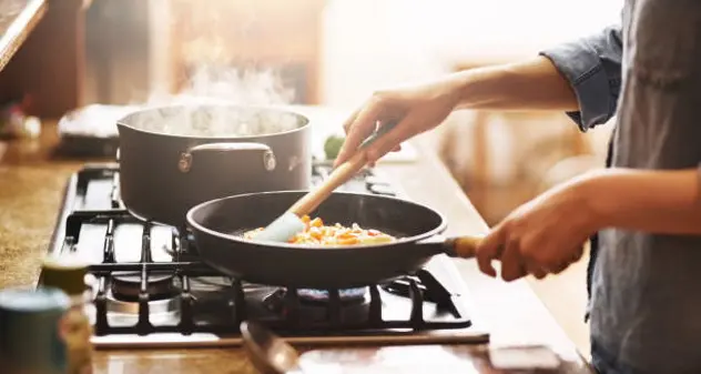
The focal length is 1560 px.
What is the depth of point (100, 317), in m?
1.640
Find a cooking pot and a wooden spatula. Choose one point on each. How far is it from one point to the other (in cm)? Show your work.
Cooking pot: pixel (209, 157), depth ≈ 182.4 cm
Wooden spatula: pixel (318, 193), depth ≈ 179.4 cm
Difference in the image plane ≈ 13.6 cm
Depth difference = 182.4 − 179.4 = 3.0 cm
Total distance = √(difference in the image plane² + depth difference²) = √(13.6² + 3.0²) = 13.9 cm
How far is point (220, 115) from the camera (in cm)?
206.7
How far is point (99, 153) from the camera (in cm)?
250.6
